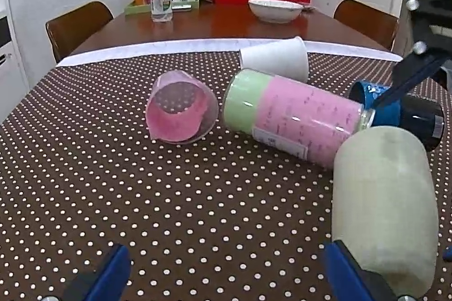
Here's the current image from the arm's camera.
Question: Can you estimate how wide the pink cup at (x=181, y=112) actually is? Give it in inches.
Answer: 2.8 inches

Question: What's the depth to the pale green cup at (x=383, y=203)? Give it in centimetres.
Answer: 13.9 centimetres

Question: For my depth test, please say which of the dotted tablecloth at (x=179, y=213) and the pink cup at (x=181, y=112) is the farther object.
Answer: the pink cup

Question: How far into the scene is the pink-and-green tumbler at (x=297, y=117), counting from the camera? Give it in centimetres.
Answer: 22.9 centimetres

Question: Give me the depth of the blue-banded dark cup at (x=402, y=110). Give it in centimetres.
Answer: 24.6 centimetres

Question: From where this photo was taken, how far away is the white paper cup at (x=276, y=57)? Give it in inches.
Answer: 13.8 inches

